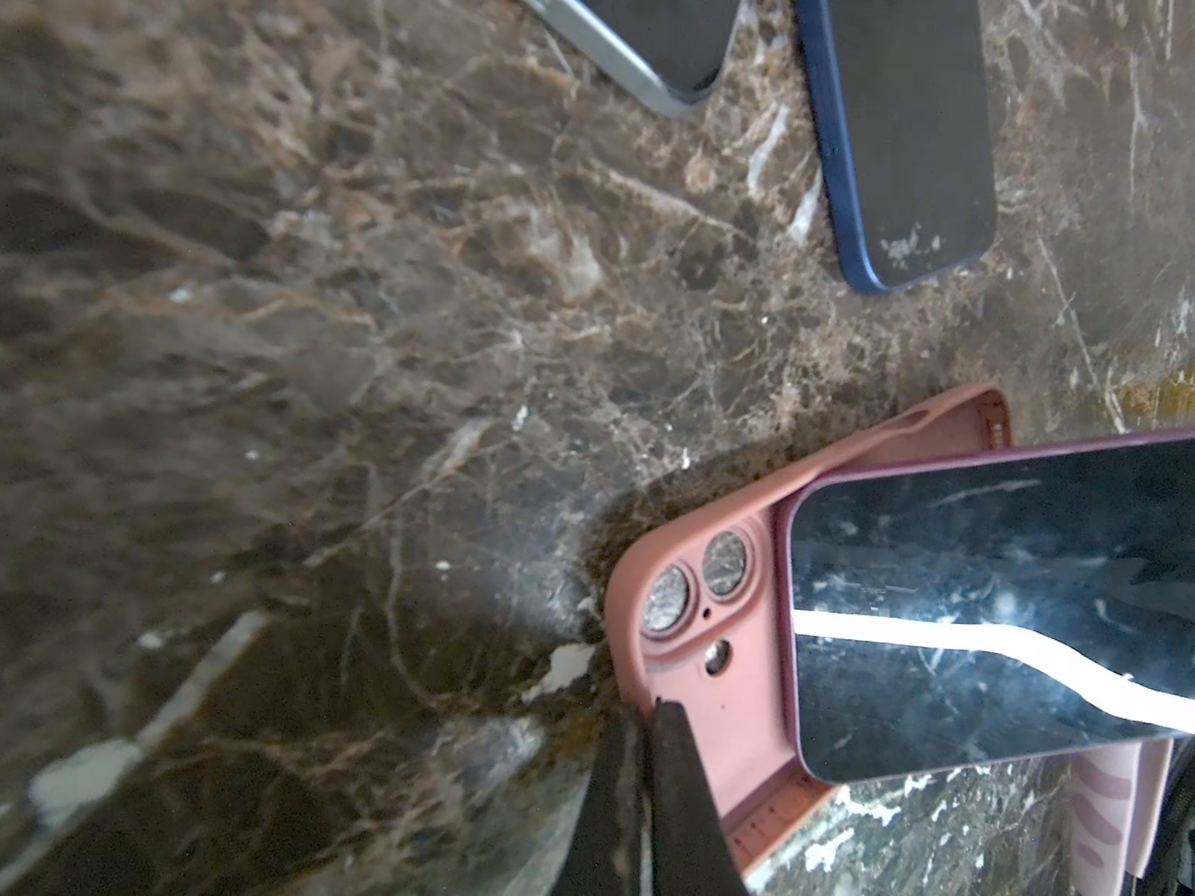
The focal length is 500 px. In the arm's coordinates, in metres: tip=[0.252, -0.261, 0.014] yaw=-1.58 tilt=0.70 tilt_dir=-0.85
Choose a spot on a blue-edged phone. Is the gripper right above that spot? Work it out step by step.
Blue-edged phone: at (892, 54)
Spot straight below the gripper: (619, 720)
Error right in the picture ≈ 0.073 m
Error up in the picture ≈ 0.143 m
Picture right, in the arm's axes = (cos(yaw), sin(yaw)) = (cos(-1.58), sin(-1.58)) = (-0.009, -1.000)
Picture up, in the arm's axes = (-sin(yaw), cos(yaw)) = (1.000, -0.009)
Move = error right × picture right + error up × picture up = 0.073 × (-0.009, -1.000) + 0.143 × (1.000, -0.009) = (0.142, -0.074) m
Target = tip + move = (0.252, -0.261) + (0.142, -0.074) = (0.394, -0.335) m
Distance to move = √(0.142² + (-0.074)²) = 0.160 m
Lined up (within 0.02 m)? 0.160 ≥ 0.02, so no
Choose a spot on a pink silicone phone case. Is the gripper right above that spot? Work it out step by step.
Pink silicone phone case: at (767, 794)
Spot straight below the gripper: (619, 720)
Error right in the picture ≈ 0.040 m
Error up in the picture ≈ -0.028 m
Picture right, in the arm's axes = (cos(yaw), sin(yaw)) = (cos(-1.58), sin(-1.58)) = (-0.009, -1.000)
Picture up, in the arm's axes = (-sin(yaw), cos(yaw)) = (1.000, -0.009)
Move = error right × picture right + error up × picture up = 0.040 × (-0.009, -1.000) + (-0.028) × (1.000, -0.009) = (-0.028, -0.040) m
Target = tip + move = (0.252, -0.261) + (-0.028, -0.040) = (0.224, -0.301) m
Distance to move = √((-0.028)² + (-0.040)²) = 0.049 m
Lined up (within 0.02 m)? 0.049 ≥ 0.02, so no
